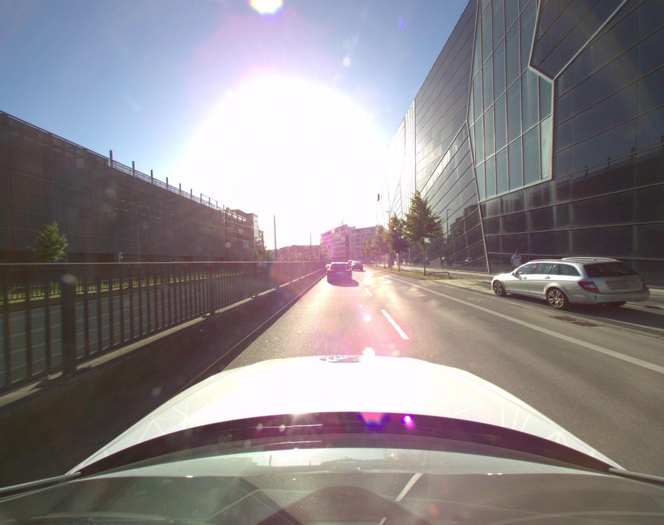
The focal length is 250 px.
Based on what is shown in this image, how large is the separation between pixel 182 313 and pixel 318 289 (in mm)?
8510

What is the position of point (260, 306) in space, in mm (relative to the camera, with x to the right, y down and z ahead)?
(-2129, 1254, 6929)

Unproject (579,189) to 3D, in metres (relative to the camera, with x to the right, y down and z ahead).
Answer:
(11.63, -3.40, 11.91)

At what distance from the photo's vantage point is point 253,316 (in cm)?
579

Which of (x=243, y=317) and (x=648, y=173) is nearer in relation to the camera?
(x=243, y=317)

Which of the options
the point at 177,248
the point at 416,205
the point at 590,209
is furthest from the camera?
the point at 177,248

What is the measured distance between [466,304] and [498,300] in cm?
173

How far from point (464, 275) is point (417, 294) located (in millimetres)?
9956

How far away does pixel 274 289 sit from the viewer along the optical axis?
8417mm

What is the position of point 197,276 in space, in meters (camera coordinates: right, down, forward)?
(-2.39, 0.26, 4.26)

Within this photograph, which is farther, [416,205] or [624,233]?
[416,205]

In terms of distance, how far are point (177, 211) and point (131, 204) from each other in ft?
47.1

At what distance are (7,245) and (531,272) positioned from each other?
57631 millimetres

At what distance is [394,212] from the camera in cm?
3162

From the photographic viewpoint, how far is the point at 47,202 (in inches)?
1575

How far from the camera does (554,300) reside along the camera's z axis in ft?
24.9

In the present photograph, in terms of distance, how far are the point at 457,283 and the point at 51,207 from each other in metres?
60.1

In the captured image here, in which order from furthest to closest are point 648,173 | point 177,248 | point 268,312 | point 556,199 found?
point 177,248 > point 556,199 > point 648,173 > point 268,312

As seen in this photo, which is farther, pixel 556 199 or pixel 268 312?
pixel 556 199

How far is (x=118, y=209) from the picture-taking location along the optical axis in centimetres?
5120

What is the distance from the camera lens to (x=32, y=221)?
121ft

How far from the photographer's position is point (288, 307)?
7726 millimetres

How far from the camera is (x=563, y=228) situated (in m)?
12.8
